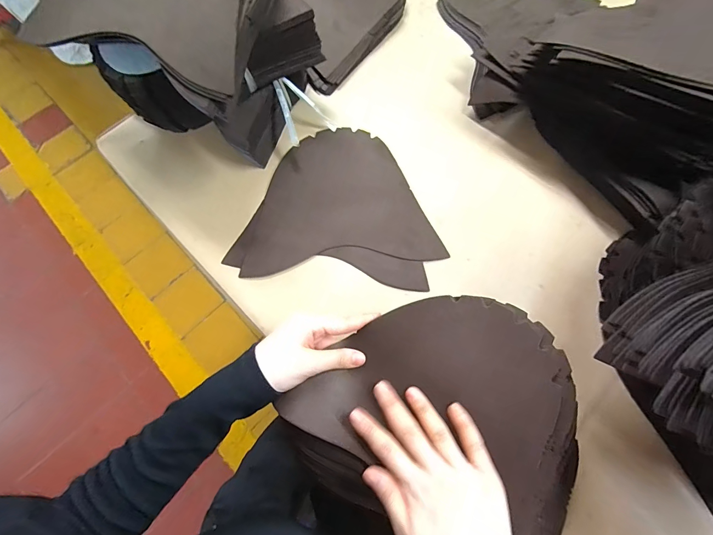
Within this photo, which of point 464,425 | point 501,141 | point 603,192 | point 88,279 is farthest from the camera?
point 88,279

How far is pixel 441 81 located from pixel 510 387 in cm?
46.7

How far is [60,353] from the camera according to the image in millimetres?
1182

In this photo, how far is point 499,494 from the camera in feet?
0.944

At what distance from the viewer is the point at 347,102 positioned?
0.548 metres

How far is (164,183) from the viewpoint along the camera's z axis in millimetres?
515

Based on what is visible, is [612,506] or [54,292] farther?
[54,292]

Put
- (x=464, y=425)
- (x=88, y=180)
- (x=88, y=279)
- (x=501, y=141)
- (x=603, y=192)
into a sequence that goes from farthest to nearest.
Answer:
(x=88, y=180) → (x=88, y=279) → (x=501, y=141) → (x=603, y=192) → (x=464, y=425)

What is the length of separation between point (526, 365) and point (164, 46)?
48.0cm

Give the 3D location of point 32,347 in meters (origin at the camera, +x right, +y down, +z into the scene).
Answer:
(-1.103, 0.272, 1.188)

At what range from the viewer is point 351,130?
1.723 feet

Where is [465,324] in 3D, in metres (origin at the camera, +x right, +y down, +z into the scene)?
(0.106, 0.055, 0.340)

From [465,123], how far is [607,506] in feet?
1.603

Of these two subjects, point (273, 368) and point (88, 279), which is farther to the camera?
point (88, 279)

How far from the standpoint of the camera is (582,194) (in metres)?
0.462

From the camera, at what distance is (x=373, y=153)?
0.507 metres

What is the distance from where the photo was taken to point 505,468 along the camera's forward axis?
29.7 cm

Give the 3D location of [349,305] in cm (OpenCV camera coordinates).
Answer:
(-0.9, 4.6, 43.0)

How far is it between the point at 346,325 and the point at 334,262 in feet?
0.415

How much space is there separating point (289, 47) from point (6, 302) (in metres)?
1.483

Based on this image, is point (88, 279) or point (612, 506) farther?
point (88, 279)

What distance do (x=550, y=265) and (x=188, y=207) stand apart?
48.5 centimetres

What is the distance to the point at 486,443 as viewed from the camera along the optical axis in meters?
0.307
